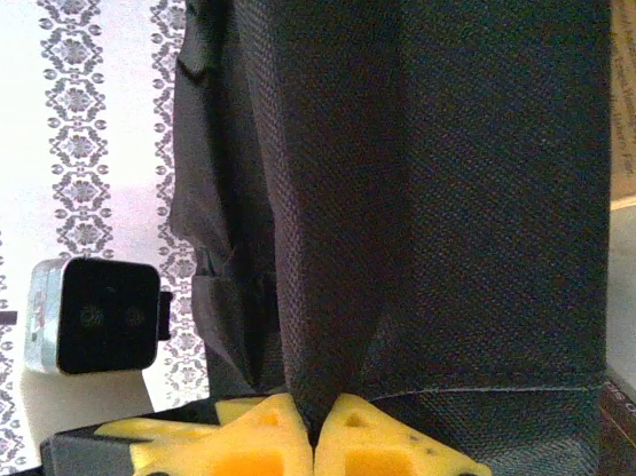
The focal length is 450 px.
Query: Compute the depth of the black fabric @ (405, 145) in camera coordinates. I need it in centimeters. Roughly is fine.
Result: About 10 cm.
Query: Say the depth of pixel (175, 333). I need it in centimeters. Roughly is fine.
Result: About 70 cm.
Query: Report the point-to-point distance between the black fabric @ (405, 145) and pixel (115, 224). I need it in centimeters. Roughly is fine.
Result: About 62 cm.
Query: pixel (450, 216) or pixel (115, 224) nearer to camera
Result: Pixel (450, 216).
Query: Work out how far pixel (172, 79) is from the camera's viewpoint. I need it in centimeters. Roughly is fine.
Result: About 64 cm.
